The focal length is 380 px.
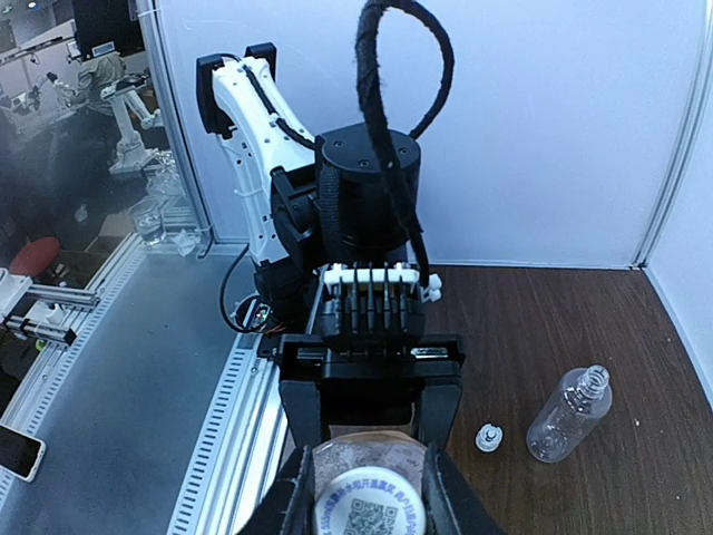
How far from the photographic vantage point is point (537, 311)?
2.048 feet

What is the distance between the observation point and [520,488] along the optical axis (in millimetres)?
397

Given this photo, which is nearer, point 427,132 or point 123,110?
point 427,132

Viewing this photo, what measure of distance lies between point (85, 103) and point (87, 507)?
11.035 feet

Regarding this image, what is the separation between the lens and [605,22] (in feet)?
1.460

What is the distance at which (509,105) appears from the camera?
571 mm

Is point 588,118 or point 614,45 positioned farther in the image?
point 588,118

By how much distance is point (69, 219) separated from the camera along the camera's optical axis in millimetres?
2646

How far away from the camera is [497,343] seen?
0.581 meters

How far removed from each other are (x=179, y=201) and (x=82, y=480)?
0.766 meters

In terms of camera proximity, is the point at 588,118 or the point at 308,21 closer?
the point at 308,21

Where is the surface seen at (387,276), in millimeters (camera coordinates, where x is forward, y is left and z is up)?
(140, -9, -4)

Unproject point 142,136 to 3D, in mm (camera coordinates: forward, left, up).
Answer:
(1149, 793, 463)

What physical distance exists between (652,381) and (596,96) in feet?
1.637

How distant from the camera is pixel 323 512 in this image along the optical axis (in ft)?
0.257

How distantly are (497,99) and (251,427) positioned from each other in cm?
64.3

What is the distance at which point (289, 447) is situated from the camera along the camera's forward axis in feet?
1.537

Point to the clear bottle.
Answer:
[568, 416]
